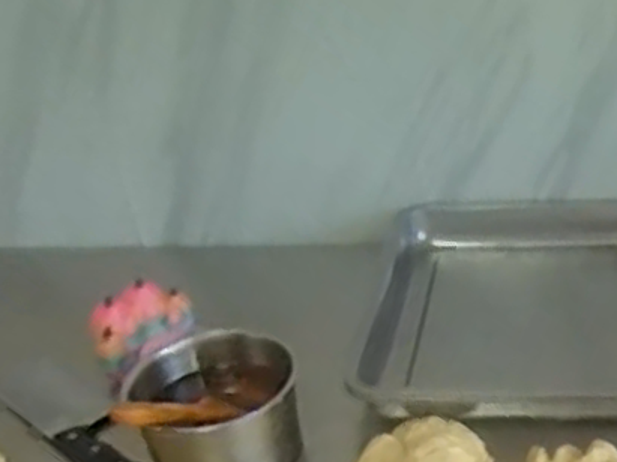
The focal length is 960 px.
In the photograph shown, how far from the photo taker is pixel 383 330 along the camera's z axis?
1.111 m

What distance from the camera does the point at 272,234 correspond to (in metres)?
1.473

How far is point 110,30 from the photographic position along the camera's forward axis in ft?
4.722

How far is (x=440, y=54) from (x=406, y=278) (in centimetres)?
28.2

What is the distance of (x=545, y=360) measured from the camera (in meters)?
1.269

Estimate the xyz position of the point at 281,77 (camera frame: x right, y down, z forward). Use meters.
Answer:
(-0.027, -0.196, 1.321)

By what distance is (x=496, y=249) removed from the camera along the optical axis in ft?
4.240

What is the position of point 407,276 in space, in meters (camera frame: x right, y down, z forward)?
(0.129, 0.059, 1.233)

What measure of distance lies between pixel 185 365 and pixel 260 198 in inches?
17.02

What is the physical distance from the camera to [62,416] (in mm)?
1128

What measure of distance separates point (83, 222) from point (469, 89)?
0.696m

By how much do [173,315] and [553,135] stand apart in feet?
1.739

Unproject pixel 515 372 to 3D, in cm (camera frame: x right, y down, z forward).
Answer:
(27.3, 18.6, 123.7)

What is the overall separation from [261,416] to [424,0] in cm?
56.1

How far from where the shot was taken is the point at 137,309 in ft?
3.976

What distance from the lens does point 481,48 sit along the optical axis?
1203 mm

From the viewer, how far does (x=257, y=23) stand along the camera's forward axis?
1308 millimetres

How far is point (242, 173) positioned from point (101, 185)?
29.0 cm
